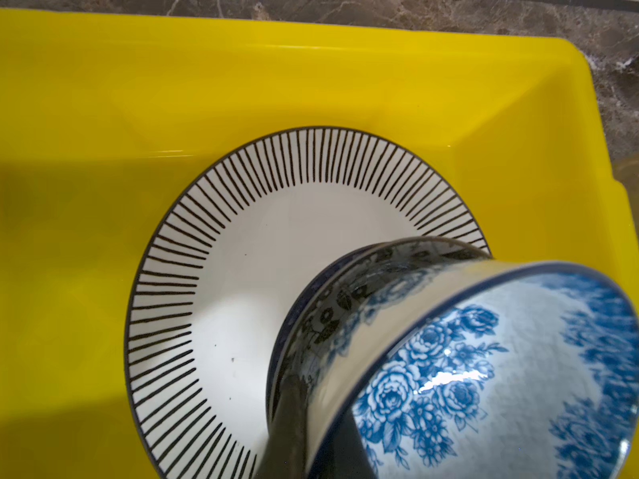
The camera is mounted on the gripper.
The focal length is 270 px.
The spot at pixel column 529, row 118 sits 0.173 meters from the camera.
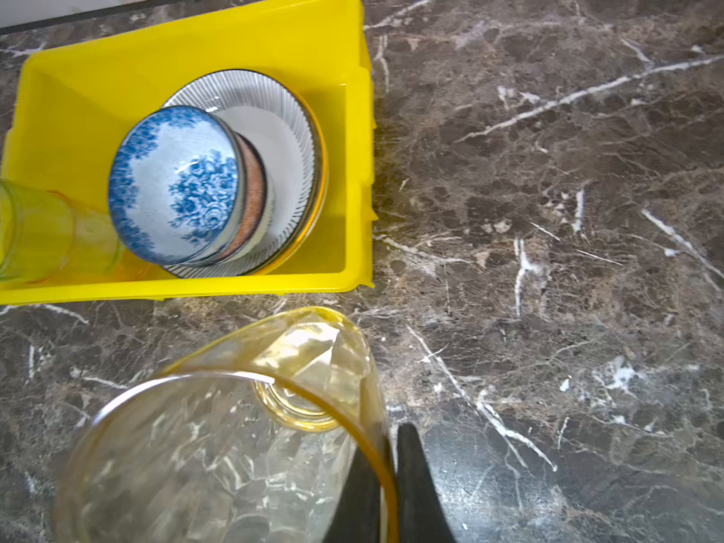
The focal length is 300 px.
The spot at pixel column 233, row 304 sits 0.361 meters from the camera.
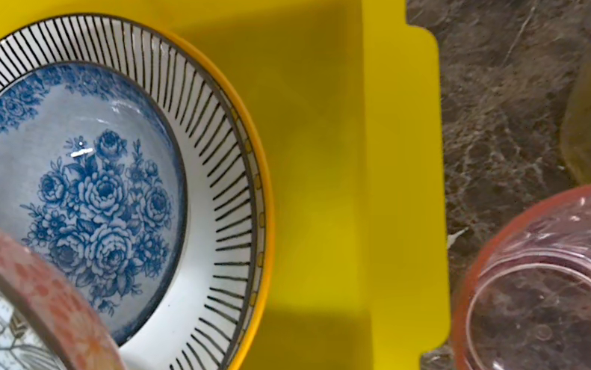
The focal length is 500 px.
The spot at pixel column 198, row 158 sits 0.229 meters from the camera.
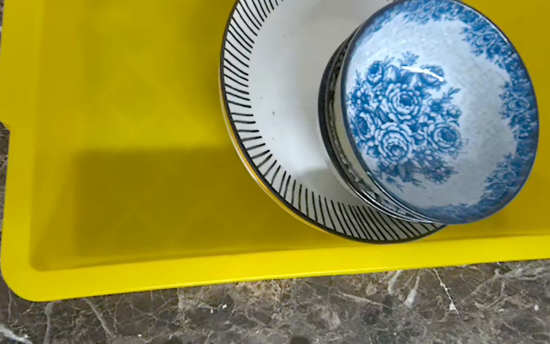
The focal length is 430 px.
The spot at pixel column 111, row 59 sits 0.302 meters from the camera.
